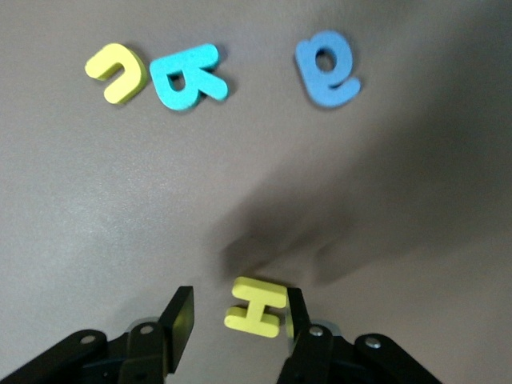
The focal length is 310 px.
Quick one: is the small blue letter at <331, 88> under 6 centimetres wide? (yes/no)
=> Yes.
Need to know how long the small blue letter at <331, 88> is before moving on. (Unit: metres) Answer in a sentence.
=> The maximum extent of the small blue letter at <331, 88> is roughly 0.034 metres.
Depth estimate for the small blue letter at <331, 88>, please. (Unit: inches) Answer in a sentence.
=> The range from the camera to the small blue letter at <331, 88> is 5.8 inches.
